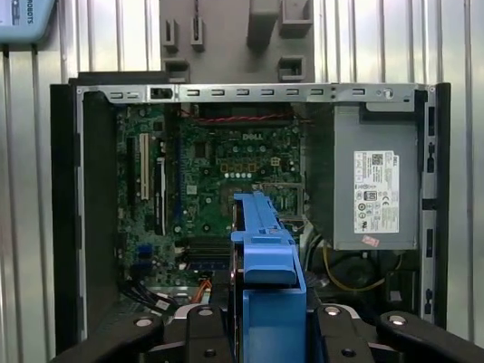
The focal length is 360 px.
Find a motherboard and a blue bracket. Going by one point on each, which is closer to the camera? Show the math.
Motherboard: pixel (185, 158), depth ≈ 47.7 cm
Blue bracket: pixel (274, 291), depth ≈ 12.4 cm
Compare the depths: 12.4 < 47.7
Closer: blue bracket
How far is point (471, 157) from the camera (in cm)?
49.7
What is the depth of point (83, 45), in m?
0.49
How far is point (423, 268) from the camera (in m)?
0.33
